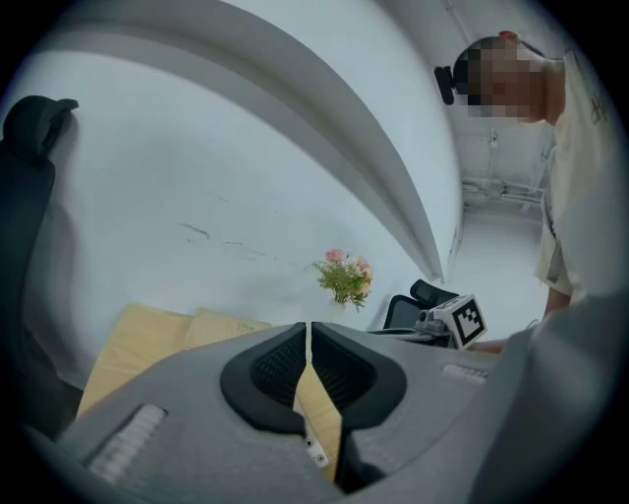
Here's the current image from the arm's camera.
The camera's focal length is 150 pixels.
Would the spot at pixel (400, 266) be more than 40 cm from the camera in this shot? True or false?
true
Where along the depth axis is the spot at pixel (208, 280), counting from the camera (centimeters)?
35.6 cm
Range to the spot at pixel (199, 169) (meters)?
0.282 m
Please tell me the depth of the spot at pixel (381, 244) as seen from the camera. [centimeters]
79.3 cm
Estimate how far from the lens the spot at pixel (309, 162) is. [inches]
17.4 in
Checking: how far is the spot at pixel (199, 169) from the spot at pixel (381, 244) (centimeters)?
85.3 cm
